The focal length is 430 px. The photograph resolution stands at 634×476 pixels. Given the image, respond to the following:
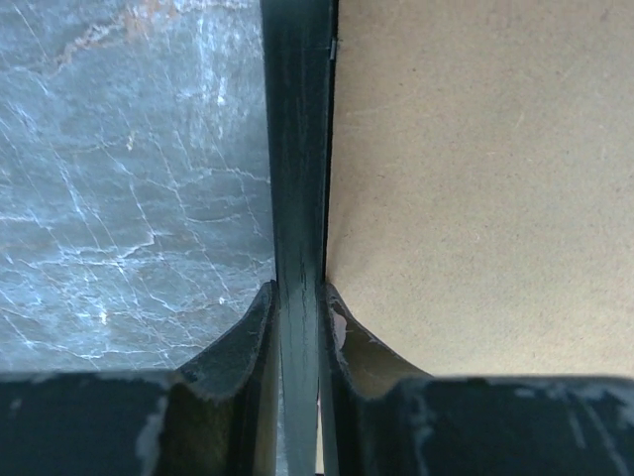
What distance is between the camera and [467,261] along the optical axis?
0.15 meters

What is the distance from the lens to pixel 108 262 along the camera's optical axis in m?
0.16

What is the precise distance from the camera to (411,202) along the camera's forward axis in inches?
5.41

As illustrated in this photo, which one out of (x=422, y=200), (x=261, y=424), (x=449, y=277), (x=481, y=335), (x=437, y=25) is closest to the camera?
(x=261, y=424)

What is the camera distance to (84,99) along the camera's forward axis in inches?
4.63

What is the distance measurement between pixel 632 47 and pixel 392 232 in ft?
0.26

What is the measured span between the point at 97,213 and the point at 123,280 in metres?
0.03

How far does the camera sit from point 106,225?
0.482 ft

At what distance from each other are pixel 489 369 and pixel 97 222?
17.4 centimetres

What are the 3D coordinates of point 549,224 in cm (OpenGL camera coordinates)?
(7.6, 0.4, -14.2)

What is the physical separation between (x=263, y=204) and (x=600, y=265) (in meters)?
0.12

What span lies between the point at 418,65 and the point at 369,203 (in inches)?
1.74

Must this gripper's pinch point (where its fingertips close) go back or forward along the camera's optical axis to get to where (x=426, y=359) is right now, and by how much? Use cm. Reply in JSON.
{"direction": "forward", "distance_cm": 4.1}

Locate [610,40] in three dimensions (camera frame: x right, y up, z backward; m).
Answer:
(0.072, 0.048, -0.106)

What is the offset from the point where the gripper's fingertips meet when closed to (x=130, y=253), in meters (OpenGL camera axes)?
(-0.063, 0.013, -0.006)

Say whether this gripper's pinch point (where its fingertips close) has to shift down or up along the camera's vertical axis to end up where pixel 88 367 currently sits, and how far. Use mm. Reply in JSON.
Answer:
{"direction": "down", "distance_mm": 44}

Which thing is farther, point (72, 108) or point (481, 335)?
point (481, 335)

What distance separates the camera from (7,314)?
179mm

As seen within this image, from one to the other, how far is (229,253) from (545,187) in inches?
4.17

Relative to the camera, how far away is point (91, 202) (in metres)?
0.14

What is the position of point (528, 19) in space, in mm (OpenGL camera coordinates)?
(50, 52, -103)

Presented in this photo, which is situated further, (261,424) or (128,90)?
(128,90)

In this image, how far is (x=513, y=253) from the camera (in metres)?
0.15

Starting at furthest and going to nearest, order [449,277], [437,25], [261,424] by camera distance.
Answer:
1. [449,277]
2. [437,25]
3. [261,424]

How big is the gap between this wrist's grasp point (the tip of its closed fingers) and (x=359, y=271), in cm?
2.4

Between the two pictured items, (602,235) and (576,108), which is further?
(602,235)

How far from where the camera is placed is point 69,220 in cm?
14.5
